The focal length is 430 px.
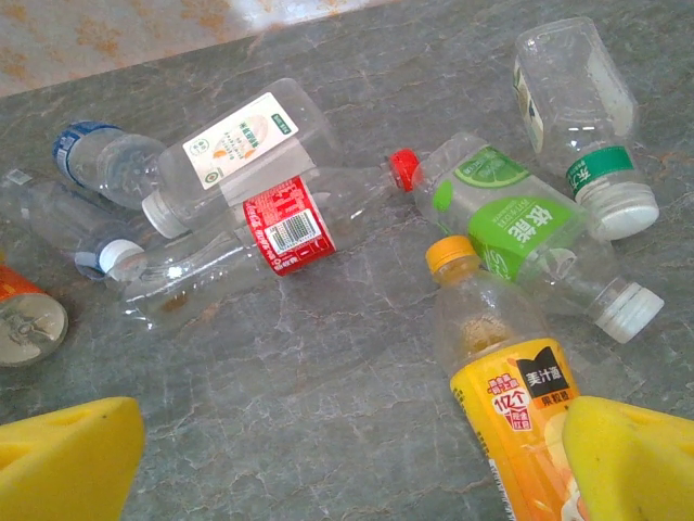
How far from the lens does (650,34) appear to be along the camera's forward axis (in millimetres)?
358

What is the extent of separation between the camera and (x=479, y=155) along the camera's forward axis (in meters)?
0.28

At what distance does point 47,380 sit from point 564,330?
394 mm

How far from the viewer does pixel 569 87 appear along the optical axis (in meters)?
0.28

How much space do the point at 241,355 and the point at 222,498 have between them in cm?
9.3

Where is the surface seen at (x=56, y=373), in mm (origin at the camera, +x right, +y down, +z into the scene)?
(-241, 96, 343)

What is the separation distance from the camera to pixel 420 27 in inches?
17.00

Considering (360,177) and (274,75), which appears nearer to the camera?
(360,177)

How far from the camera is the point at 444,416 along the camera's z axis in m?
0.26

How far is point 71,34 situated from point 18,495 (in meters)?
0.61

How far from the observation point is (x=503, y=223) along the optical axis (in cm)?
24.9

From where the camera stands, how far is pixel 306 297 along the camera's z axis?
321 millimetres

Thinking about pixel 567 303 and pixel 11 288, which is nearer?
pixel 567 303

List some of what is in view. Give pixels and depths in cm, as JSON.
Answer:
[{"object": "red-labelled bottle", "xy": [284, 223], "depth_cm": 28.4}, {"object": "white-labelled bottle", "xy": [241, 136], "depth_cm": 34.4}, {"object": "green-labelled bottle", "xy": [510, 223], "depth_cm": 24.8}, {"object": "blue-capped bottle", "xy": [98, 161], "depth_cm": 34.1}, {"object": "green-banded bottle", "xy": [581, 109], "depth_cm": 27.6}]

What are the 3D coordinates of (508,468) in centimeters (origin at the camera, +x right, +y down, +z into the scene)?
(7.4, 9.9, 19.8)

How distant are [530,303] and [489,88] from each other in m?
0.23

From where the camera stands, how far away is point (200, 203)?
0.32 meters

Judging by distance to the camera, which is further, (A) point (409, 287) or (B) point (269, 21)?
(B) point (269, 21)
